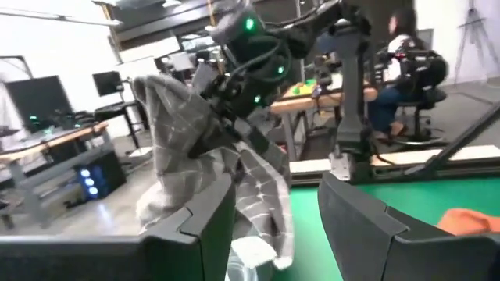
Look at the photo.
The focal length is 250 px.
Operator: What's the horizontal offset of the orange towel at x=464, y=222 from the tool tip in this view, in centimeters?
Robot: 31.3 cm right
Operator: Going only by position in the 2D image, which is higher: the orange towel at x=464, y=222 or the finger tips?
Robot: the finger tips
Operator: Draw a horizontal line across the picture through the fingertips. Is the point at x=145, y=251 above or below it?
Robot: below
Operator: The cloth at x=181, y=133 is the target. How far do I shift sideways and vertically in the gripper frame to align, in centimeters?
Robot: 9.2 cm left, then 3.4 cm down
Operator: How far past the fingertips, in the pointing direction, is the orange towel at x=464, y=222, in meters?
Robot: roughly 0.223 m
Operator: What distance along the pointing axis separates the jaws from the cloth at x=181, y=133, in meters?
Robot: roughly 0.179 m
